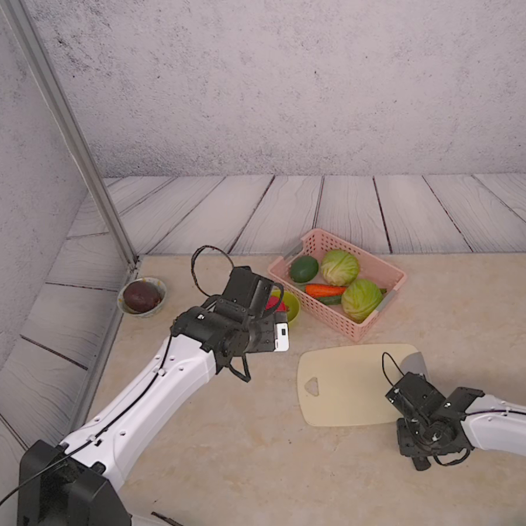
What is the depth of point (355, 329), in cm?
101.5
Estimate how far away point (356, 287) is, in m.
1.045
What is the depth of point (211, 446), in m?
0.893
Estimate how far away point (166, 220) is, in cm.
117.9
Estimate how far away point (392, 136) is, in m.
1.001
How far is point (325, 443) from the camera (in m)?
0.896
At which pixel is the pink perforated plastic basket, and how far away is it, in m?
(331, 319), 1.049 m
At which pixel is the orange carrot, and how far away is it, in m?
(313, 290), 1.121 m
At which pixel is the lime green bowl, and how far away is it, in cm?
(289, 300), 108.1 cm
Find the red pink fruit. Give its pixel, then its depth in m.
(282, 307), 1.042 m
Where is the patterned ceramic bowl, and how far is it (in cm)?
(145, 296), 106.7 cm
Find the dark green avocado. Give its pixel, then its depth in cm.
(303, 269), 114.5 cm
